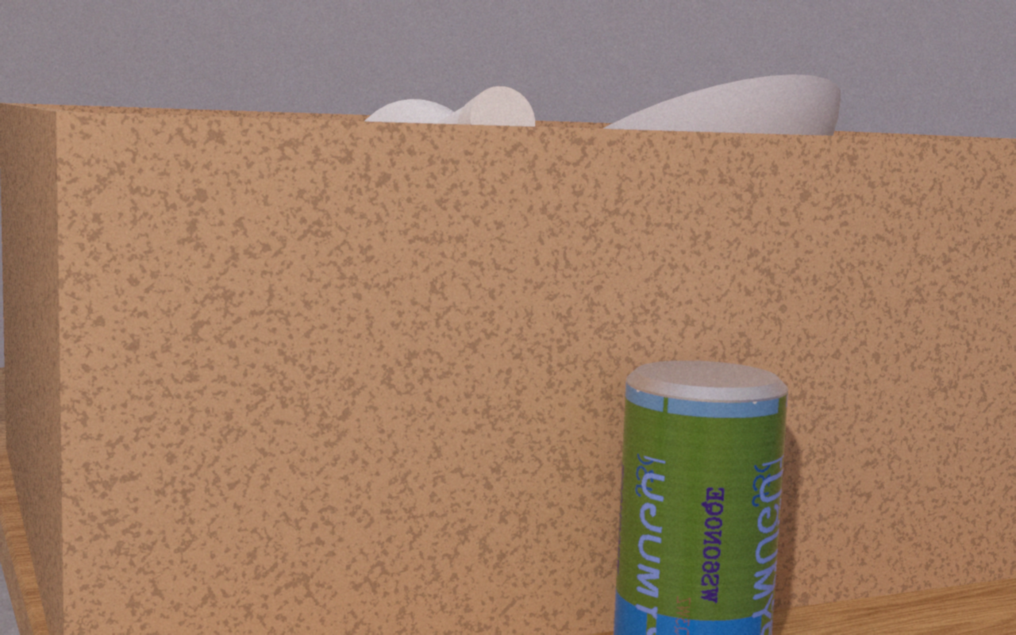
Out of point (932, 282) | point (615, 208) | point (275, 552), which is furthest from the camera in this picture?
point (932, 282)

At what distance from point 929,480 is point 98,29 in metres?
3.221

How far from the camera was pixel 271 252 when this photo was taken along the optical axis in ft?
1.685

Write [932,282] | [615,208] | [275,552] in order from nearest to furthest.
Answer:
1. [275,552]
2. [615,208]
3. [932,282]

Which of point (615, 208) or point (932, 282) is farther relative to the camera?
point (932, 282)

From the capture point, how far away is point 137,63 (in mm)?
3494

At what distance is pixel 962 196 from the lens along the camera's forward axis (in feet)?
2.098

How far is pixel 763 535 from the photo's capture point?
54.3cm

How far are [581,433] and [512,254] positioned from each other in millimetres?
85

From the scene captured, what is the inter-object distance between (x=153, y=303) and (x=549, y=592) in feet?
0.693

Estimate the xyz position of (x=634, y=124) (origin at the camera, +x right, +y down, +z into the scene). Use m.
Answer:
(0.063, -0.096, 0.671)

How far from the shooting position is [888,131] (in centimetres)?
312.5

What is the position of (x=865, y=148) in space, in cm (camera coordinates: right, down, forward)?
(16.2, -7.7, 61.3)

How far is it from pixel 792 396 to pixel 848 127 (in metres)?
2.652

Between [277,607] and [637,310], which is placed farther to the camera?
[637,310]

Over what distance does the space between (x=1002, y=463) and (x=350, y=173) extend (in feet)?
1.202

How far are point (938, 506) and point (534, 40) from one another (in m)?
2.718

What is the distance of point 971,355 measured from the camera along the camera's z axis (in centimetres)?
65.6

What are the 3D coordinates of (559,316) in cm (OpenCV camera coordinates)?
(2.1, -0.1, 56.6)

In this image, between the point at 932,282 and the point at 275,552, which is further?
the point at 932,282

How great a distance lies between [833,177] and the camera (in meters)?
0.609

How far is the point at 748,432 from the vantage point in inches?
20.85

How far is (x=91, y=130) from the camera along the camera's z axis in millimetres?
481
